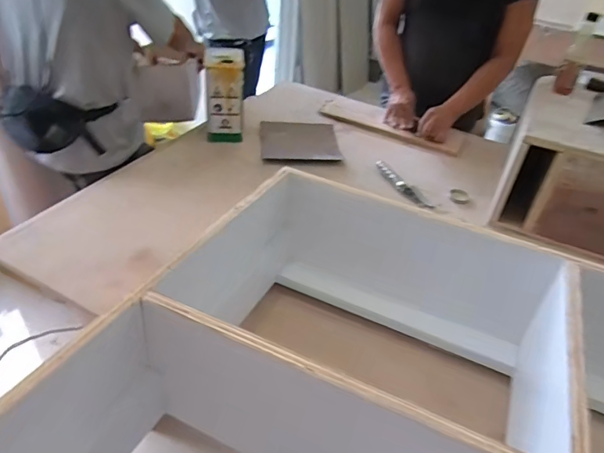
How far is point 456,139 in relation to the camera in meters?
1.52

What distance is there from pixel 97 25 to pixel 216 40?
3.797ft

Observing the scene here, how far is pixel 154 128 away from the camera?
2.69 m

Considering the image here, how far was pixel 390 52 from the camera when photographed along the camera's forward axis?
5.181ft

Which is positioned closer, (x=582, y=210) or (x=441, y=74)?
(x=582, y=210)

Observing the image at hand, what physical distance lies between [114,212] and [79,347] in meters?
0.64

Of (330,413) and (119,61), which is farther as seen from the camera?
(330,413)

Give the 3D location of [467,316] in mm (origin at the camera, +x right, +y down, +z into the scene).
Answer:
(299, 162, 827)

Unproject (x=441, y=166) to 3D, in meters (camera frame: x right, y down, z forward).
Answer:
(0.414, -0.176, 1.357)

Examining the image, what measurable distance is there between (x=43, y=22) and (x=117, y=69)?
0.600 feet

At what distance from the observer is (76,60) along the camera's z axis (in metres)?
1.08

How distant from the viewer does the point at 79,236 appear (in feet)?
3.25

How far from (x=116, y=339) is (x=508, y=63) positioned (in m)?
1.46

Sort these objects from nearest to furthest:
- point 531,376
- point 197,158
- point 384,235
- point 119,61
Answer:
point 531,376, point 384,235, point 119,61, point 197,158

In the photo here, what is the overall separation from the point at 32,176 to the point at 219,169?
558mm

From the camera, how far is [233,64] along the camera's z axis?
1.25m

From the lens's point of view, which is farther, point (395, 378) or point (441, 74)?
point (441, 74)

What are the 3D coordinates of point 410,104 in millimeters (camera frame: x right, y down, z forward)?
(362, -408, 1530)

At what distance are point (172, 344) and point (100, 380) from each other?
54.9cm

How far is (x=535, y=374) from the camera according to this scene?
74.2 centimetres

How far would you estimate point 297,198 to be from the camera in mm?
878

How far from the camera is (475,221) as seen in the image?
1.17 meters

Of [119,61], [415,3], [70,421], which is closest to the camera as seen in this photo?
[70,421]
